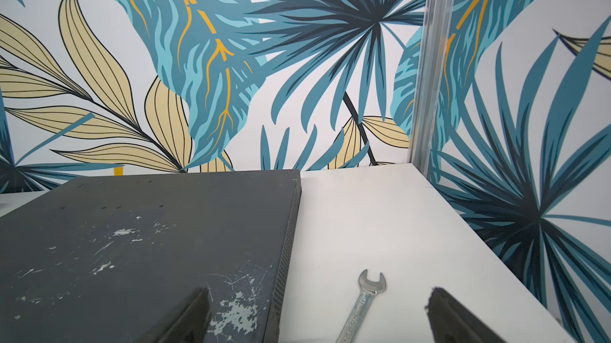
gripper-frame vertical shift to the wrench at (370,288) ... down: 13.2 centimeters
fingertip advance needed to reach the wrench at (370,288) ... 10.6 centimeters
